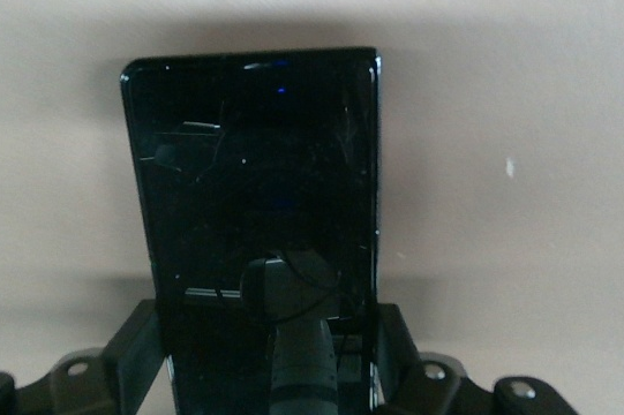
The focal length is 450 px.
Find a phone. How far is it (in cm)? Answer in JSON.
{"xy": [255, 145], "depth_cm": 12.2}
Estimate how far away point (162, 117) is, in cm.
12.0
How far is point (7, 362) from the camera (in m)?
0.161
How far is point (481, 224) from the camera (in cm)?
14.6
